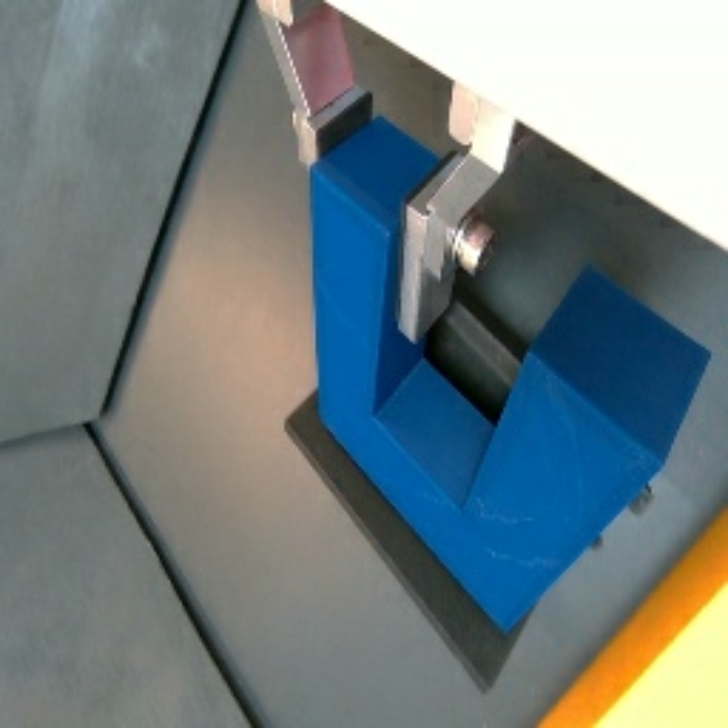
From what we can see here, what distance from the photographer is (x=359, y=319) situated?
0.14 meters

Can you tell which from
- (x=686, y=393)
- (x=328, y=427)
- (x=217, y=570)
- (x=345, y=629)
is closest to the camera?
(x=686, y=393)

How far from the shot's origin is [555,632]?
19.0cm

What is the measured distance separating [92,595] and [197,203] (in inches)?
8.16

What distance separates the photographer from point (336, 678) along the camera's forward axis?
0.804ft

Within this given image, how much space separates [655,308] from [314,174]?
13.6cm

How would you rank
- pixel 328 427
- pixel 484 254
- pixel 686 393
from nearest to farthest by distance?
pixel 686 393 < pixel 484 254 < pixel 328 427

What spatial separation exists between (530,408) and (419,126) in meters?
0.14

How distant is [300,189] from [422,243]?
0.15 m

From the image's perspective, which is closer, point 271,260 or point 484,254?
point 484,254

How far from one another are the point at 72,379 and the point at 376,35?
268 millimetres

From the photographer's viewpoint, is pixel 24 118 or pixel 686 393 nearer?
pixel 686 393

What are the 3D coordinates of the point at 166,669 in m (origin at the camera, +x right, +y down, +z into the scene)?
(-0.120, 0.145, 0.278)

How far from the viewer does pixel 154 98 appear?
260 mm

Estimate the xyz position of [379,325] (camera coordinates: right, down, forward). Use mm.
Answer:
(7, -8, 133)

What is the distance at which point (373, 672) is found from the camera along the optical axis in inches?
9.20

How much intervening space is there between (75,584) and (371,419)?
25.4 cm

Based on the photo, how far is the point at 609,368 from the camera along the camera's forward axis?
96 mm

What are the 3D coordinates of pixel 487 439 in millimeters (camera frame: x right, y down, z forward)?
(47, 20, 159)

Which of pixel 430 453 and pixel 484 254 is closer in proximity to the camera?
pixel 484 254

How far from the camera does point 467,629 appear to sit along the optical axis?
17.6 centimetres

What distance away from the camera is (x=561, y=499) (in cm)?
10.9

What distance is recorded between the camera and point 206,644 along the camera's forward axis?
0.963 ft
